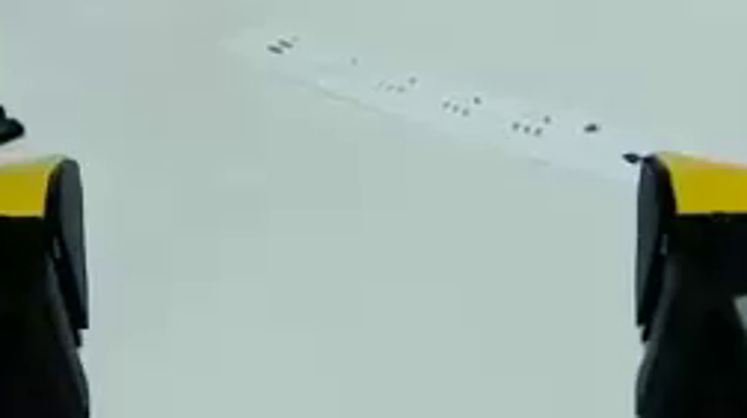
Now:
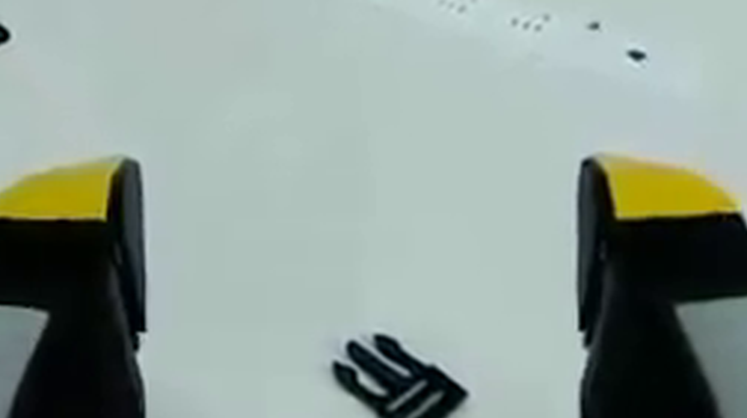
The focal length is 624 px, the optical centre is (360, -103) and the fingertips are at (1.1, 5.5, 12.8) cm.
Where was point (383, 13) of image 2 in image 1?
[390, 115]
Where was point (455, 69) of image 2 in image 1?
[462, 175]
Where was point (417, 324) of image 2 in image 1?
out of view
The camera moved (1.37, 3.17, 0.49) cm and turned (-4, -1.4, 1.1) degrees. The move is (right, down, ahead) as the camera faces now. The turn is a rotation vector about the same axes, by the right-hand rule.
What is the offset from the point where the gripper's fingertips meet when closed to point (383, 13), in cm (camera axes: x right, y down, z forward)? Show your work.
In image 1: (390, 115)
Lens distortion: too large to triangulate
Depth by eye: about 32.2 cm
Right of the camera = (x - centre x) * depth / focal length = (383 - 360) * 32.2 / 624 = 1.2 cm
Down from the camera = (y - centre y) * depth / focal length = (13 - (-103)) * 32.2 / 624 = 6.0 cm
Offset = (right, down, depth) - fingertips = (1.2, 6.0, 32.2) - (1.1, 5.5, 12.8) = (0.1, 0.5, 19.4) cm
Between the fingers? no
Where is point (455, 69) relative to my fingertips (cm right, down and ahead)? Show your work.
In image 1: (462, 175)
Lens distortion: too large to triangulate
Depth by eye: about 26.9 cm
Right of the camera: about 4.2 cm
Down from the camera: about 7.7 cm
Offset = (right, down, depth) - fingertips = (4.2, 7.7, 26.9) - (1.1, 5.5, 12.8) = (3.1, 2.2, 14.1) cm
Between the fingers? no
